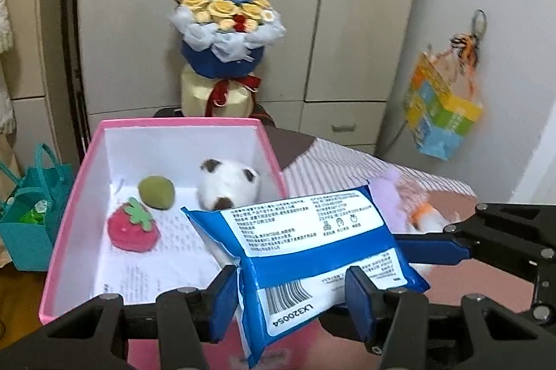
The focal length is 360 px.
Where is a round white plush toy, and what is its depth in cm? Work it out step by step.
Position in the image: (229, 183)
Opposite edges: (200, 183), (259, 189)
Apparent size = √((259 - 200)² + (189 - 183)²) = 59 px
True size ≈ 7.1 cm
Depth = focal length · true size / apparent size = 360 · 7.1 / 59 = 43.3 cm
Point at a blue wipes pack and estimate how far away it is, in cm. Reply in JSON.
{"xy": [290, 250], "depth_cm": 16.3}
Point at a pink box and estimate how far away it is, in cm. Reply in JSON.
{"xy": [128, 151], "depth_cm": 42.9}
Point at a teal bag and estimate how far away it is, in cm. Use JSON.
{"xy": [29, 243], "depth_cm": 77.2}
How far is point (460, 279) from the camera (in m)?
0.424
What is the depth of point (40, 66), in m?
0.889
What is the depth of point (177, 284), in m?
0.358
